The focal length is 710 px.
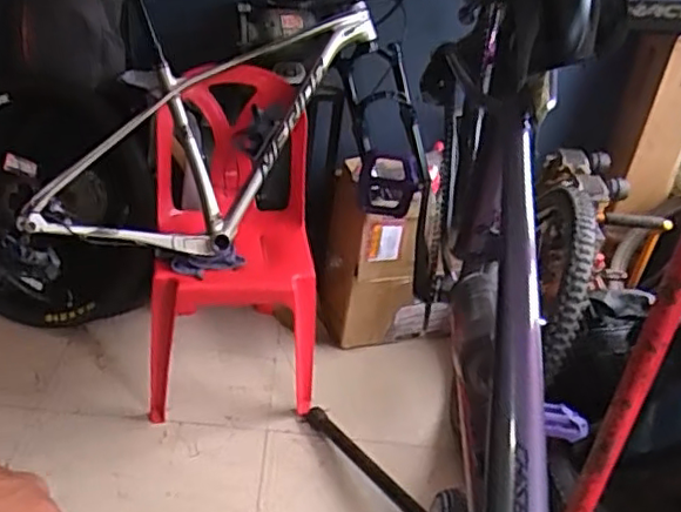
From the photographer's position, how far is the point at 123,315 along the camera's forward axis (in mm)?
2000

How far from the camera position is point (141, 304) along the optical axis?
196.4cm

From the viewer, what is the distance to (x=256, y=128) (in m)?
1.674

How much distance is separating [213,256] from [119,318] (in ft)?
1.639

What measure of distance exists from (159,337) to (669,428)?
3.677 feet

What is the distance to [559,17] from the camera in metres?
0.611

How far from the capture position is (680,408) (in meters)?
1.422

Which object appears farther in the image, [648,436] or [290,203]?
[290,203]

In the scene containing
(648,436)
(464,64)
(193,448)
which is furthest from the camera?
(193,448)

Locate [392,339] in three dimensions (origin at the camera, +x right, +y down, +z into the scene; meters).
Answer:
(0.154, 0.248, 2.123)

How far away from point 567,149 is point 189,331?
1.213 metres

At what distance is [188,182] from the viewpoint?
1760 millimetres

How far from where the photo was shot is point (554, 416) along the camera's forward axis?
1.058 m

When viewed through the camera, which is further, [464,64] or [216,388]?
[216,388]

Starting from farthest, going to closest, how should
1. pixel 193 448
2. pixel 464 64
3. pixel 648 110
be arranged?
pixel 648 110 → pixel 193 448 → pixel 464 64

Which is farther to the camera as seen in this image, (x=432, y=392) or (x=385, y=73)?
(x=432, y=392)

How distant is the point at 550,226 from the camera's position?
191.4cm

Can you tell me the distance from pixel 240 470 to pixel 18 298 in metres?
0.805

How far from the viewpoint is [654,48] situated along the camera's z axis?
6.256 feet

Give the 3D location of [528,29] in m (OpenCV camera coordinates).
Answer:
(0.183, -0.220, 0.686)

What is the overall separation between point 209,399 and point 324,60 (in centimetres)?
92.3

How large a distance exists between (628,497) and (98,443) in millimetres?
1174

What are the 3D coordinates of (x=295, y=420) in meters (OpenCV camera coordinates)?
(-0.117, 0.423, 1.844)
